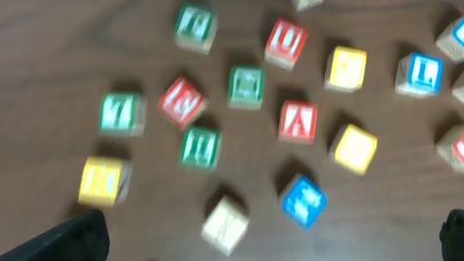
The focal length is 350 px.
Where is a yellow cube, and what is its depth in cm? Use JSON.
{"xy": [353, 148], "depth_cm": 30.5}
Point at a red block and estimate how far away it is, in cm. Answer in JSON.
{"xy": [298, 112], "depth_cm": 30.5}
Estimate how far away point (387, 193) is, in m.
0.332
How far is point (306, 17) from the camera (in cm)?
34.7
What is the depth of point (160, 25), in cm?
33.9
